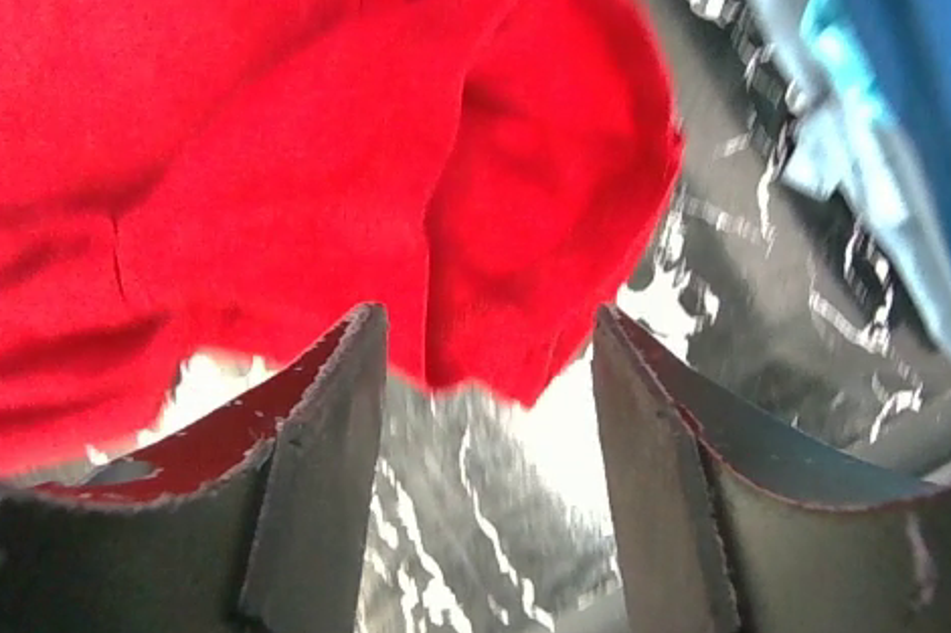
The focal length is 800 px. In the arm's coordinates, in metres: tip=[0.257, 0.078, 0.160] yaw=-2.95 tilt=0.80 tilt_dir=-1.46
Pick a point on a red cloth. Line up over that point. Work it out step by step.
Red cloth: pixel (185, 92)
Where the gripper would land: (463, 255)
Error right in the image ~ -0.097 m
Error up in the image ~ 0.057 m
Image right, in the arm's axes = (cos(yaw), sin(yaw)) = (cos(-2.95), sin(-2.95)) = (-0.982, -0.190)
Image up, in the arm's axes = (-sin(yaw), cos(yaw)) = (0.190, -0.982)
Move = error right * image right + error up * image up = -0.097 * (-0.982, -0.190) + 0.057 * (0.190, -0.982) = (0.106, -0.038) m
Target = tip + move = (0.257, 0.078) + (0.106, -0.038) = (0.363, 0.040) m
Distance to move = sqrt(0.106**2 + (-0.038)**2) = 0.113 m
Lined up already (within 0.02 m)? 0.113 >= 0.02, so no
